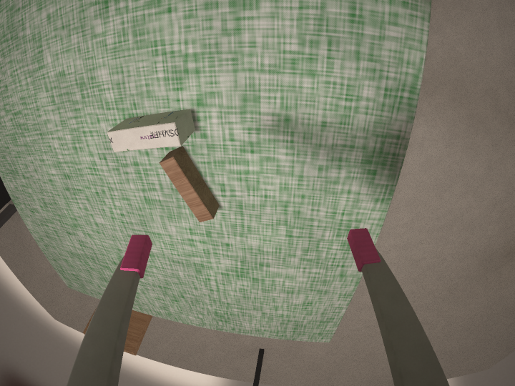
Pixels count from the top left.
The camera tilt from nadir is 37°.
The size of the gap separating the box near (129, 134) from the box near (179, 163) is 1.7 cm.
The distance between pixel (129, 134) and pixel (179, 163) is 6.2 cm.
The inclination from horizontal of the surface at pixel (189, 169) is 90°.
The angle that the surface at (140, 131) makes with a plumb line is 89°.
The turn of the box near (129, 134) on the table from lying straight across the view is 6°.
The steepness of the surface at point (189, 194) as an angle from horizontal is 0°.
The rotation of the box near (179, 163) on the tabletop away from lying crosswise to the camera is 65°.
